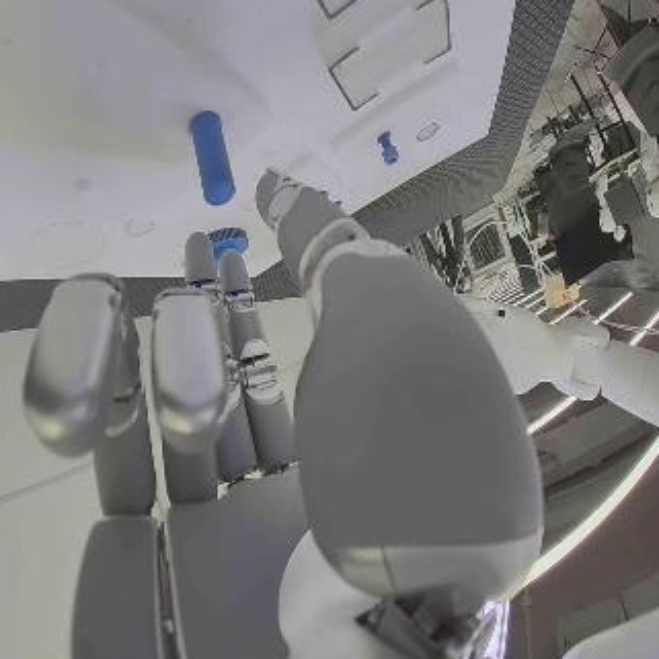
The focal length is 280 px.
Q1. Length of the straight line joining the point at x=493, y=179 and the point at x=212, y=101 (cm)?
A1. ~55 cm.

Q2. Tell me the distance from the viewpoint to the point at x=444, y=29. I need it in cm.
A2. ~10 cm.

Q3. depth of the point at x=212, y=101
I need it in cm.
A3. ~11 cm.

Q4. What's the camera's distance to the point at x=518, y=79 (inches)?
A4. ~8 in.

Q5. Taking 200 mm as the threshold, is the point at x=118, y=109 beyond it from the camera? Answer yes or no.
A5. No.

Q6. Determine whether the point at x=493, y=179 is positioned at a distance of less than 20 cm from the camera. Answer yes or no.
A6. No.

